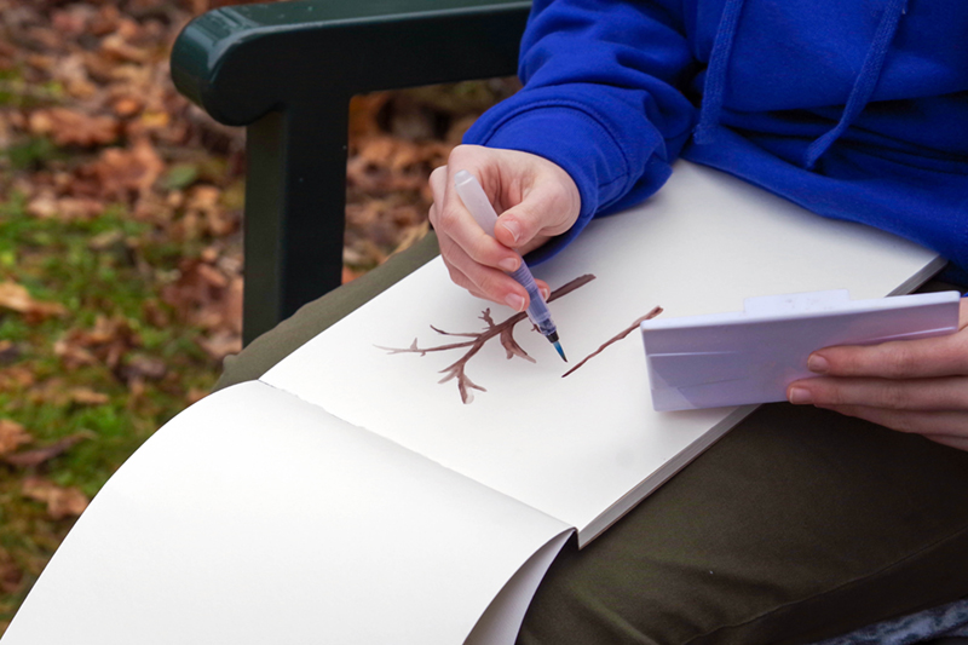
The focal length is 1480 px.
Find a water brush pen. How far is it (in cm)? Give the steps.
Location: (522, 272)
Opposite edges: (459, 171), (565, 362)
Size in the image = √((565 - 459)² + (362 - 171)²) = 218 px
Real size ≈ 13.5 cm
Depth = focal length · real size / size in the image = 1480 · 13.5 / 218 = 91.7 cm
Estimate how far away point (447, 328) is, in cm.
97.4
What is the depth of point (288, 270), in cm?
117.9
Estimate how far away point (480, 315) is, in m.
0.985
